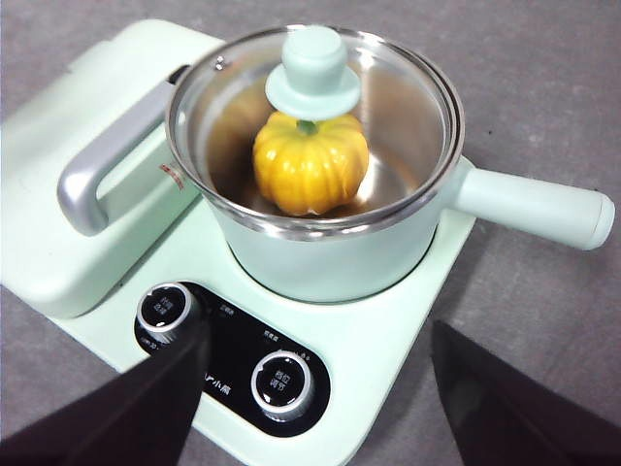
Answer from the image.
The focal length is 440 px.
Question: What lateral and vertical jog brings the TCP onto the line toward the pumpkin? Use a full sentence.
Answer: To center the pumpkin on the tool axis, the gripper moves 0.005m left and 0.008m up.

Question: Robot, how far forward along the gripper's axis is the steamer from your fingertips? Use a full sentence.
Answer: The approach depth from the fingertips to the steamer is about 0.101m.

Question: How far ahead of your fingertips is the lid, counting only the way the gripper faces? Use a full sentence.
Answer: Along the gripper's pointing direction, the lid lies ahead of the fingertips by 0.115m.

